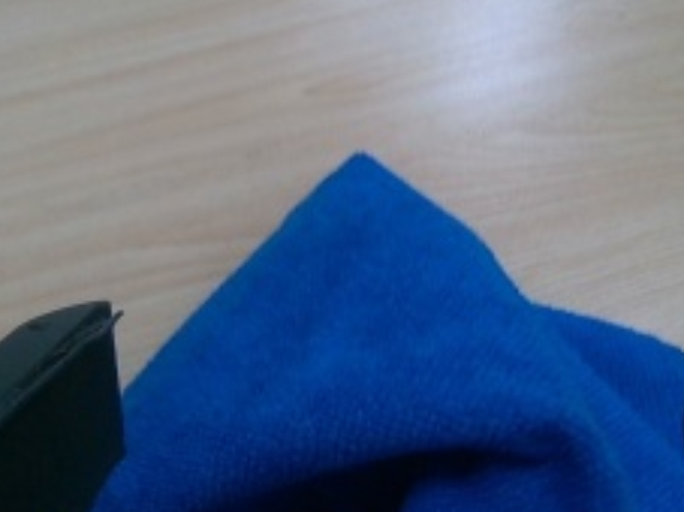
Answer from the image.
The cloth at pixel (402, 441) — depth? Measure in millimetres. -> 129 millimetres.
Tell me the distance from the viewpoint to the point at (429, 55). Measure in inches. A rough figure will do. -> 12 inches.
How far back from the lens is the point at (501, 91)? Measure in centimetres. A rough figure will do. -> 28 centimetres.
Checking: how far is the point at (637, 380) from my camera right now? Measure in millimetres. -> 180 millimetres.
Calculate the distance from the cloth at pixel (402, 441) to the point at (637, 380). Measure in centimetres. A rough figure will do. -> 9 centimetres.
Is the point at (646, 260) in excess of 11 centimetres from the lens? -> Yes.
